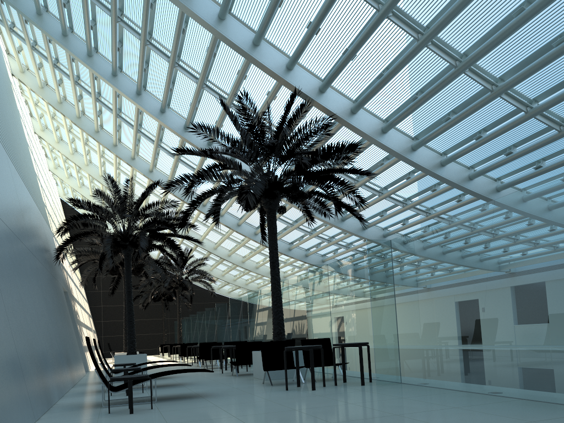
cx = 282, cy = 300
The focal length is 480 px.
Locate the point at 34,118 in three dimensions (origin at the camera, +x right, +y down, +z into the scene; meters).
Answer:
(-13.81, -10.16, 26.79)

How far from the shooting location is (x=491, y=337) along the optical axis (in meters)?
6.61

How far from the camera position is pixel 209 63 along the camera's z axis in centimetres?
1301

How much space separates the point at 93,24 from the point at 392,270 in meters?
12.7

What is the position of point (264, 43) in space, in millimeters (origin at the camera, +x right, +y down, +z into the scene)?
(-418, -6206, 11567)

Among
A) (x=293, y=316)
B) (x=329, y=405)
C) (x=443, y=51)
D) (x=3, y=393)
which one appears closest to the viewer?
(x=3, y=393)

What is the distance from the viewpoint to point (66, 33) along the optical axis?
15.8 m

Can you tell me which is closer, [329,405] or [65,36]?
[329,405]

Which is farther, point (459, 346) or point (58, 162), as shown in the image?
point (58, 162)

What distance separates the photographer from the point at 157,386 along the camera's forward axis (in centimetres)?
1077

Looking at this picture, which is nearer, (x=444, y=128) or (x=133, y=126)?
(x=444, y=128)

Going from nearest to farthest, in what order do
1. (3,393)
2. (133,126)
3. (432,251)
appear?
(3,393)
(432,251)
(133,126)

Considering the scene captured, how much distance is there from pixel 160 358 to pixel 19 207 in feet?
68.4

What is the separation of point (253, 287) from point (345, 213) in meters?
18.2

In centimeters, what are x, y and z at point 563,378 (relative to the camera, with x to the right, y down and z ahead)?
(326, 90, 555)

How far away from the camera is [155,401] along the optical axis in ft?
25.9

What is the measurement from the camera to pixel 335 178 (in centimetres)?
1219

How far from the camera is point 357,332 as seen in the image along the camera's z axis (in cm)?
1027

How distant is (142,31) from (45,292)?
7.65 metres

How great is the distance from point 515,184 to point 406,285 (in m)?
6.69

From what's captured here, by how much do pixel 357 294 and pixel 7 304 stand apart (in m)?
6.46

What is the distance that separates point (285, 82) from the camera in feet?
38.5

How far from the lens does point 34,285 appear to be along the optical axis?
32.9ft
